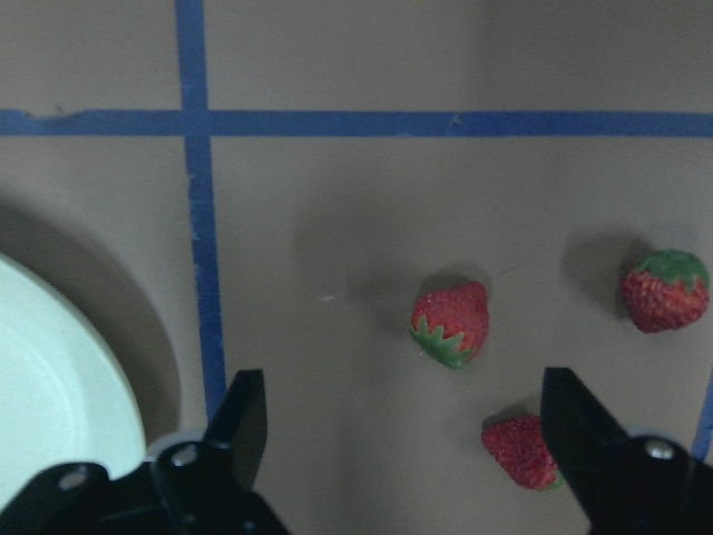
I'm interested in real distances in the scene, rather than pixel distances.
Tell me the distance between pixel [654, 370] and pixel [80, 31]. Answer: About 280 mm, straight-line.
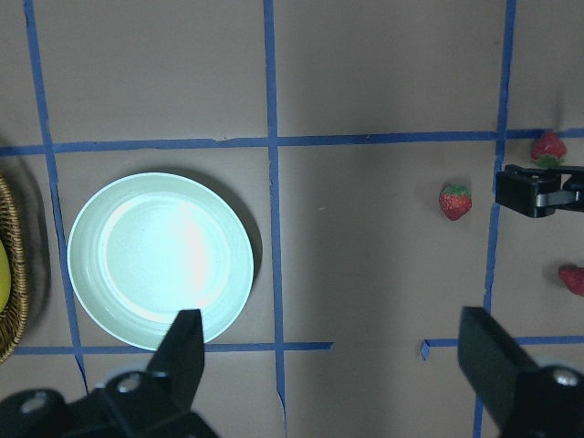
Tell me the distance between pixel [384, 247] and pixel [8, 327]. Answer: About 424 mm, straight-line.
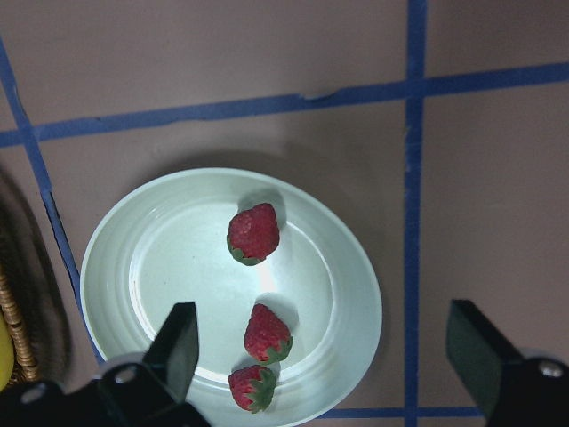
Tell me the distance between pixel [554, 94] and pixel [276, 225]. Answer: About 168 mm, straight-line.
